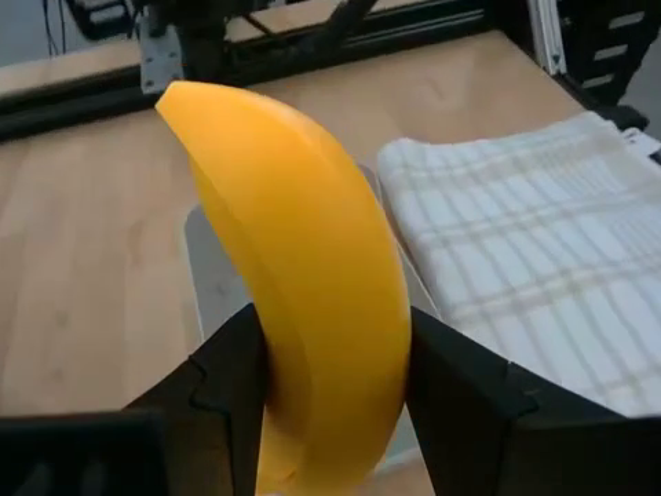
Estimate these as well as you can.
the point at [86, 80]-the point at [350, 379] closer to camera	The point at [350, 379]
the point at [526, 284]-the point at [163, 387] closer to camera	The point at [163, 387]
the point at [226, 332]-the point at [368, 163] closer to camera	The point at [226, 332]
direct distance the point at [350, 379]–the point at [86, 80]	0.586 metres
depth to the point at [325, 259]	0.081 metres
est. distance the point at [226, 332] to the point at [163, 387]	0.022 metres
